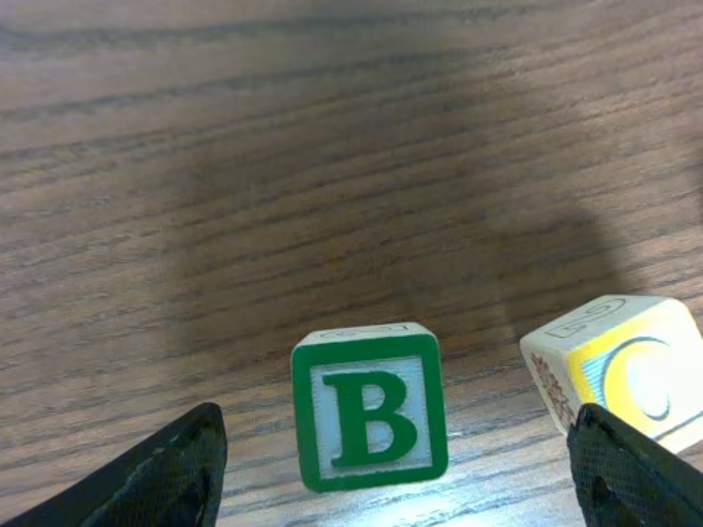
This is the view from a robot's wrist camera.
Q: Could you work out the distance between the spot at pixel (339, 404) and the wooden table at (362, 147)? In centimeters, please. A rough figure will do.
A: 7
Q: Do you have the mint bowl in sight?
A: No
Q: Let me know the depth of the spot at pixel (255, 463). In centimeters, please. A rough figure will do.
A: 13
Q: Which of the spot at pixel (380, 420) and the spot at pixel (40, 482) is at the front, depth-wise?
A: spot at pixel (380, 420)
